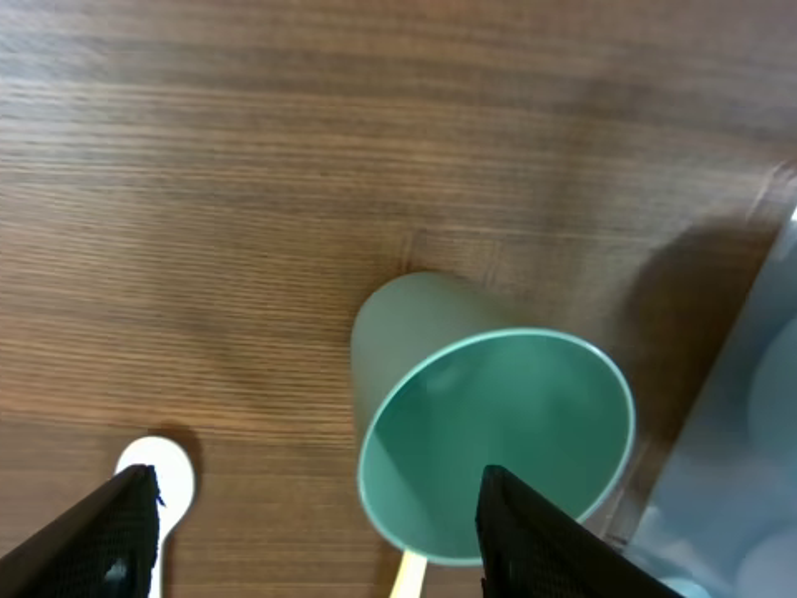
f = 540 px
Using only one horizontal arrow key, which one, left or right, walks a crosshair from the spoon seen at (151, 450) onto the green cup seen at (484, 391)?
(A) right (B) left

A

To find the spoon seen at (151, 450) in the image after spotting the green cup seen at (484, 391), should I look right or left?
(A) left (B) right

A

